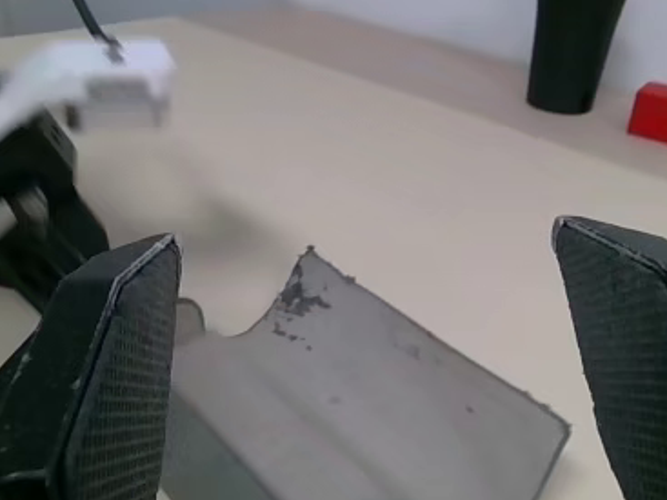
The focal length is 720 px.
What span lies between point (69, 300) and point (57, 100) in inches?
9.08

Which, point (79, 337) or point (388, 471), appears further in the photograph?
point (388, 471)

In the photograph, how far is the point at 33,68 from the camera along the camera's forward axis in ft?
0.923

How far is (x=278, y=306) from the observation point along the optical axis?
0.336 m

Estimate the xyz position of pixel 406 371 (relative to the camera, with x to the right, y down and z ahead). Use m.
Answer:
(0.029, 0.048, 0.289)

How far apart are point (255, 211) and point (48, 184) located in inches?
6.02

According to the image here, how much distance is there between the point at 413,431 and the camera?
27.7cm

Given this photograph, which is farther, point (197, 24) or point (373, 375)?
point (197, 24)

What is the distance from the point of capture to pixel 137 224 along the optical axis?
411 mm

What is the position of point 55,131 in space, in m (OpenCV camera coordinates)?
(-0.124, -0.053, 0.310)

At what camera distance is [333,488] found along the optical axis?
0.834ft

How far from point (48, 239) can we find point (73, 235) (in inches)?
0.52

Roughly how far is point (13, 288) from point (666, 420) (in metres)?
0.312

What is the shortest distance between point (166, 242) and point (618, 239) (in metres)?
0.057

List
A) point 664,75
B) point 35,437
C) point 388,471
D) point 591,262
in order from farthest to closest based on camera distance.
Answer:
point 664,75
point 388,471
point 591,262
point 35,437

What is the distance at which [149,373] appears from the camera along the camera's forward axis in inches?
3.26

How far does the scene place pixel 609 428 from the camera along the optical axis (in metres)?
0.090

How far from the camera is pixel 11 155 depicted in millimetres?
291

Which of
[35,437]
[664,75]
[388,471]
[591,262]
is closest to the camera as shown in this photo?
[35,437]

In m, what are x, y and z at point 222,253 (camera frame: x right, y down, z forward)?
(-0.061, 0.002, 0.390)

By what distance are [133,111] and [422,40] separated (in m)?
0.597

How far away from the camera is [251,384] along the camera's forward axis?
0.977ft

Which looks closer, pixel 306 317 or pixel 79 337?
pixel 79 337
